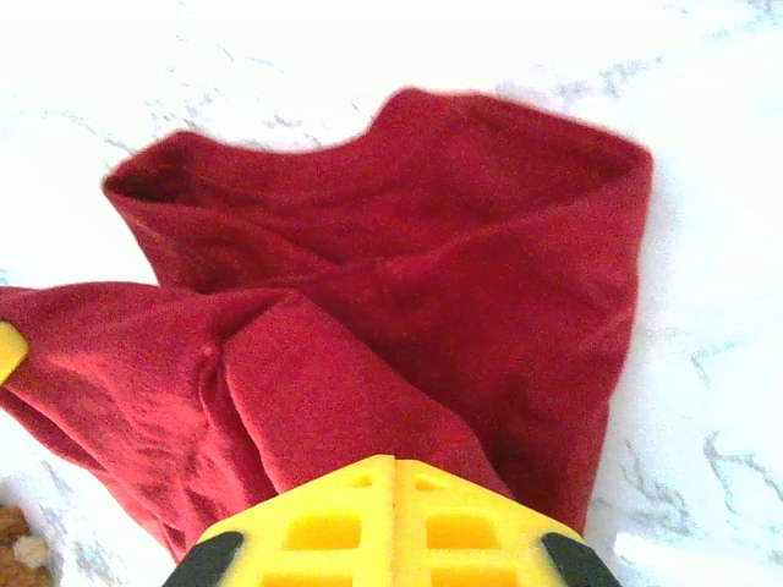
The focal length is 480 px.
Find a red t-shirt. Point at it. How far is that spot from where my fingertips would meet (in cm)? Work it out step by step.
Where the fingertips would meet: at (394, 483), depth ≈ 9.3 cm
Red t-shirt: at (404, 280), depth ≈ 18.3 cm
Forward = object depth − fingertip depth = 18.3 − 9.3 = 9.0 cm
Right of the fingertips ≈ 0.4 cm
Down from the fingertips ≈ -4.2 cm
Total distance = √(forward² + right² + down²) = √(9.0² + 0.4² + (-4.2)²) = 9.9 cm
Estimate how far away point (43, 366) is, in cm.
18.7
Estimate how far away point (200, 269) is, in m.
0.239
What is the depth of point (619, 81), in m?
0.146
